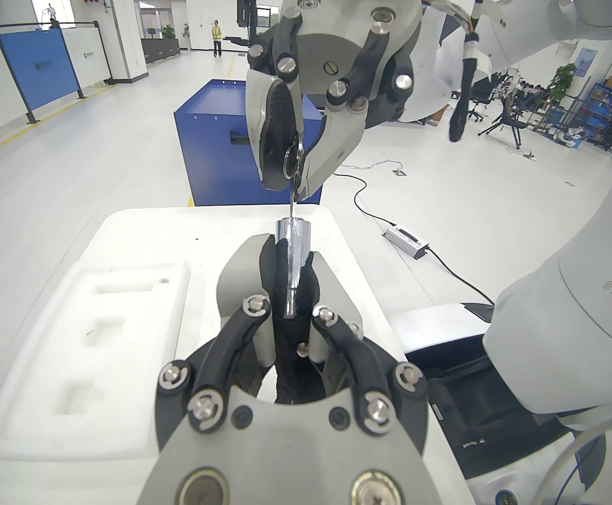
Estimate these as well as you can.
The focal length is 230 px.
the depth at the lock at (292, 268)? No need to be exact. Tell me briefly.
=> 11 cm from the camera.
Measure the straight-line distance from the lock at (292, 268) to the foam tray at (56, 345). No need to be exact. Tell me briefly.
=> Just about 41 cm.
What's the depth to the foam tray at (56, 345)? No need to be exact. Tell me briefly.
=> The camera is 30 cm from the foam tray at (56, 345).
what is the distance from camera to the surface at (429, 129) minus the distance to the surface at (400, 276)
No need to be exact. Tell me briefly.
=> I'd say 249 cm.
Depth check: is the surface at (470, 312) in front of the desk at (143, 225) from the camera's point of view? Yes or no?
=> No.
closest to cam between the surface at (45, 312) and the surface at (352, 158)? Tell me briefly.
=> Pretty sure it's the surface at (45, 312).
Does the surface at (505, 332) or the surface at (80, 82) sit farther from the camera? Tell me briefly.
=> The surface at (80, 82) is further away.
